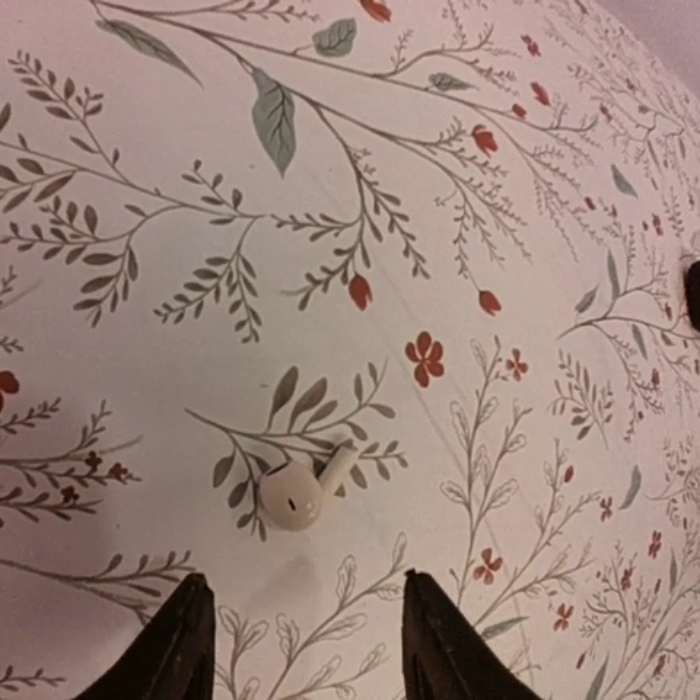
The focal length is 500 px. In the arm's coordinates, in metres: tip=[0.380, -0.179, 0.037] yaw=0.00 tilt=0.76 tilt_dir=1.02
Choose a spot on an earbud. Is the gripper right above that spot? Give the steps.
Earbud: at (293, 495)
Where the gripper would land: (252, 559)
Gap right in the image ≈ 0.010 m
Gap up in the image ≈ 0.017 m
Image right, in the arm's axes = (cos(yaw), sin(yaw)) = (cos(0.00), sin(0.00)) = (1.000, 0.000)
Image up, in the arm's axes = (-sin(yaw), cos(yaw)) = (0.000, 1.000)
Move = gap right × image right + gap up × image up = 0.010 × (1.000, 0.000) + 0.017 × (0.000, 1.000) = (0.010, 0.017) m
Goal = tip + move = (0.380, -0.179) + (0.010, 0.017) = (0.390, -0.162) m
Length of the move = √(0.010² + 0.017²) = 0.01972 m
Lined up (within 0.02 m)? 0.01972 < 0.02, so yes
